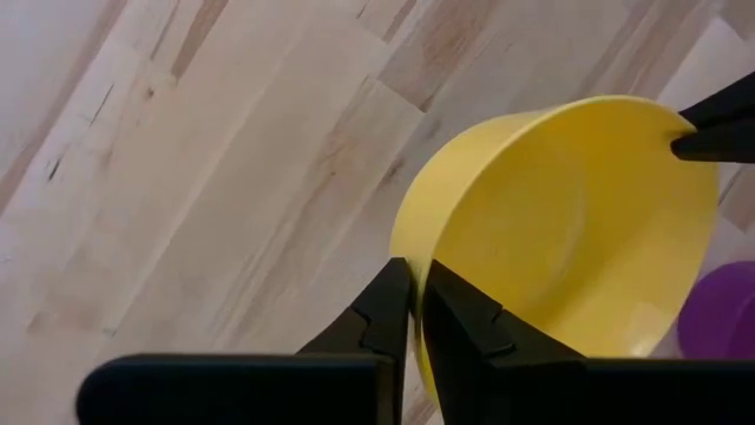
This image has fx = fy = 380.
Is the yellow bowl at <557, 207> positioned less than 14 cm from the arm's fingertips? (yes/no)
yes
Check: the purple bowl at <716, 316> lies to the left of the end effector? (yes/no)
no
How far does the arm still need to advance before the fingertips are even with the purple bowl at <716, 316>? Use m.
Around 0.134 m forward.
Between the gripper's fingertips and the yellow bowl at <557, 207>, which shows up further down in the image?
The gripper's fingertips are further down in the image.
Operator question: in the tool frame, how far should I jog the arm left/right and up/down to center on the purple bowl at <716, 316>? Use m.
Move 0.230 m right and 0.104 m down.
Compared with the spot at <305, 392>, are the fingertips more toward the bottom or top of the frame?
The fingertips are closer to the top edge than the spot at <305, 392>.
